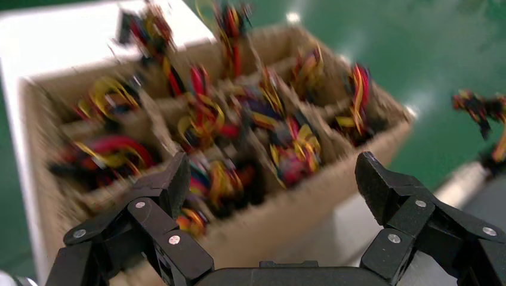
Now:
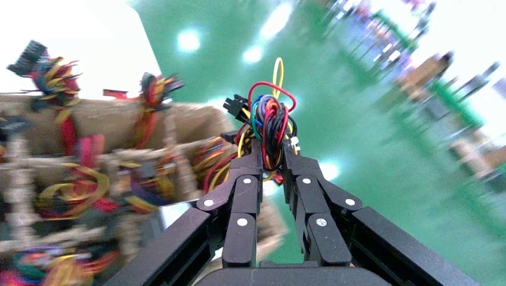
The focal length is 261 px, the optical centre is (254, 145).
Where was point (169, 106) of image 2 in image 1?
[249, 36]
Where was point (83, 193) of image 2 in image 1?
[208, 121]
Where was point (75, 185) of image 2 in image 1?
[199, 115]
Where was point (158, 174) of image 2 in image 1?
[264, 93]
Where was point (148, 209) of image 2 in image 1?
[267, 124]
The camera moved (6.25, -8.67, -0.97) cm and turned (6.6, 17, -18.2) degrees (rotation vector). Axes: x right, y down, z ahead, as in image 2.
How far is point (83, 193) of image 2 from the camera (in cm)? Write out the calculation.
Same point in image 1: (208, 121)
Lens distortion: small
Corrected for the turn = (208, 121) rotated by (-6.6, -17, 18.2) degrees = (129, 123)
Shift in y = 123 - 193 = -70 px
Pixels from centre = 123 - 145 = -22 px
Depth = (focal length * move down - pixels from centre * move ahead) / shift = (261 * (-8.67) - (-22) * (-0.97)) / (-70) = (-2262.87 - 21.34) / (-70) = -2284.21 / (-70) = 32.6 cm
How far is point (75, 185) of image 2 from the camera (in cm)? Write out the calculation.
Same point in image 1: (199, 115)
Lens distortion: small
Corrected for the turn = (199, 115) rotated by (-6.6, -17, 18.2) degrees = (122, 113)
Shift in y = 113 - 185 = -72 px
Pixels from centre = 113 - 145 = -32 px
Depth = (focal length * move down - pixels from centre * move ahead) / shift = (261 * (-8.67) - (-32) * (-0.97)) / (-72) = (-2262.87 - 31.04) / (-72) = -2293.91 / (-72) = 31.9 cm
